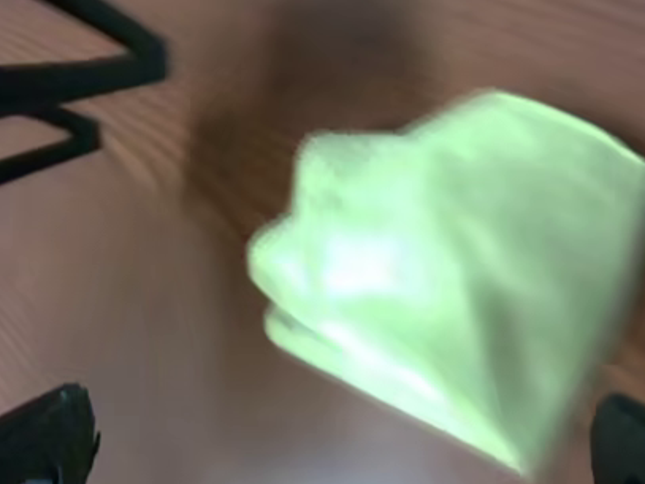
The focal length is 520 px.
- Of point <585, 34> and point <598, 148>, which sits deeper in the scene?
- point <585, 34>
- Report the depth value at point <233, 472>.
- 10.1 inches
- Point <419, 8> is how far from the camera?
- 12.2 inches
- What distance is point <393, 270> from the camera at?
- 8.5 inches
